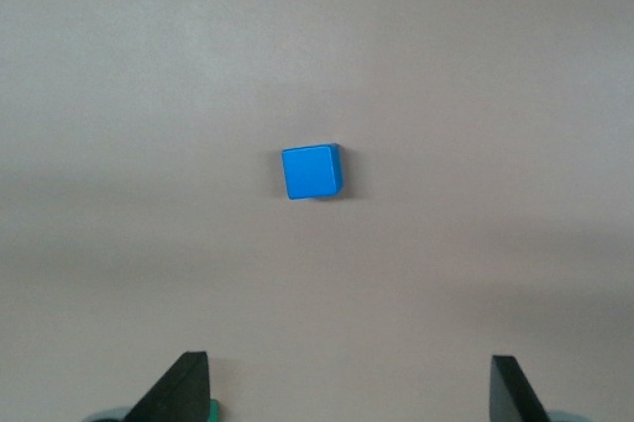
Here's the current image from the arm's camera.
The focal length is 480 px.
- distance from camera to the blue block at (313, 167): 458 mm
- required lateral move for the blue block at (313, 167): Left
